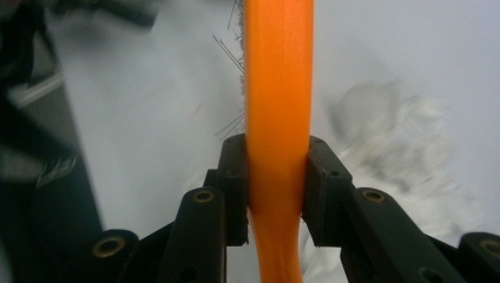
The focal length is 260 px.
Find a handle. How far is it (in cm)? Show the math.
Location: (277, 118)
Edges: (245, 141), (308, 141)
Span in pixels = 308 − 245 = 63 px
Physical span ≈ 2.1 cm
Distance = focal length × physical span ÷ span in pixels = 260 × 2.1 ÷ 63 = 8.7 cm
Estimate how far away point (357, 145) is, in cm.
19.7
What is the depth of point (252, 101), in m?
0.085
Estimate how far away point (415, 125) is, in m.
0.200
